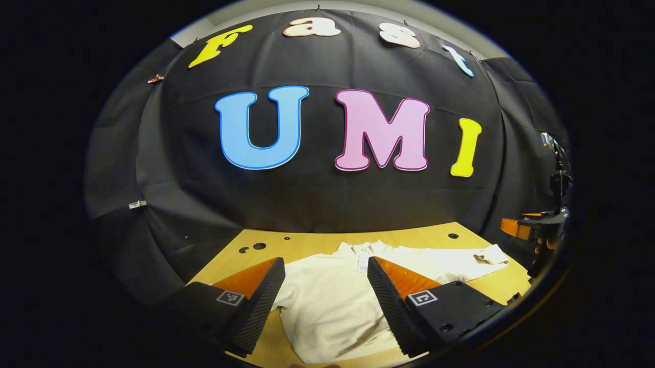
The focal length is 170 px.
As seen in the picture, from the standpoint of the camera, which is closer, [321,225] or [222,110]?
[222,110]

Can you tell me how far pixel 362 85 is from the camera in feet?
1.411

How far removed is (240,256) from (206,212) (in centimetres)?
28.9

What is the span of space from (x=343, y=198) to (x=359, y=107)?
358 mm

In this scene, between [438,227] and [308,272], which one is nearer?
[308,272]

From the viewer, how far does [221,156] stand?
490mm

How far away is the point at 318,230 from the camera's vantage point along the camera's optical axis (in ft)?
2.124

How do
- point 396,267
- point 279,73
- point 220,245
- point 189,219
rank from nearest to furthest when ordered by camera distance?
point 396,267 < point 279,73 < point 189,219 < point 220,245

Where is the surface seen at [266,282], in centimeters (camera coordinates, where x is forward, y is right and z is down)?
(9.2, -4.3, 7.7)

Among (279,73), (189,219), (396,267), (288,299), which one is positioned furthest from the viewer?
(189,219)

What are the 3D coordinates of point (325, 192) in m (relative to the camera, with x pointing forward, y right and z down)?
(0.569, -0.007, 0.021)

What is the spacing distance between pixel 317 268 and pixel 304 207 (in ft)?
0.847

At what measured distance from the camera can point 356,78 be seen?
0.421 meters

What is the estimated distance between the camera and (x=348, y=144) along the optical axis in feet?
1.627

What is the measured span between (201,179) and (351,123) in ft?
2.009

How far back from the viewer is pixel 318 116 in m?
0.464

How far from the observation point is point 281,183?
549mm

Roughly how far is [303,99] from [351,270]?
0.600 metres

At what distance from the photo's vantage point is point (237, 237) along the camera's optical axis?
1.948ft

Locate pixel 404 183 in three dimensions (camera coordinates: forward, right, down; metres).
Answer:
(0.559, 0.286, -0.019)

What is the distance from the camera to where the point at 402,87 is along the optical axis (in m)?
0.429

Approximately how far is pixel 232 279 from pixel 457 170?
788 millimetres
